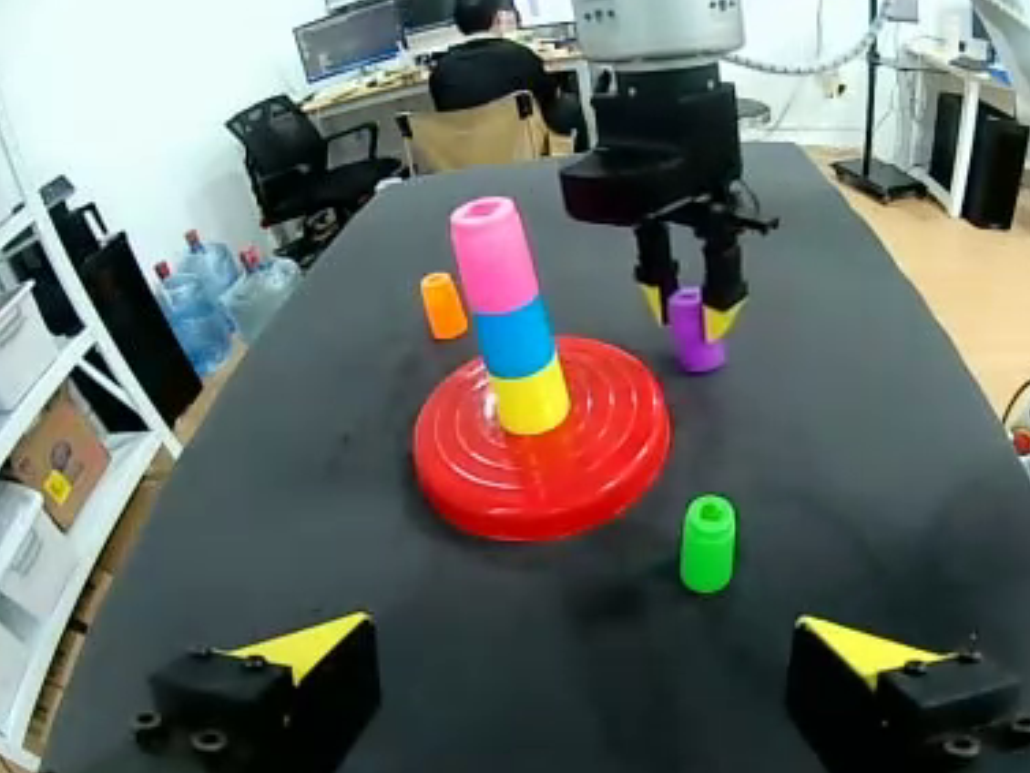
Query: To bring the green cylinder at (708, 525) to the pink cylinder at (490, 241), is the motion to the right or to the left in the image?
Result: left
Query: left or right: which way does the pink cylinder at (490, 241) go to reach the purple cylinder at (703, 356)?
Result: right
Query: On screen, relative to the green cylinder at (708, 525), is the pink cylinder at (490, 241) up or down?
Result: up
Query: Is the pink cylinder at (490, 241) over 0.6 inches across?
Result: Yes
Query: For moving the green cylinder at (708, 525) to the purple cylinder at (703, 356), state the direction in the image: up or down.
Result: up
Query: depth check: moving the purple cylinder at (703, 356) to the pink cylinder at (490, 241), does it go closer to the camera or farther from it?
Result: closer
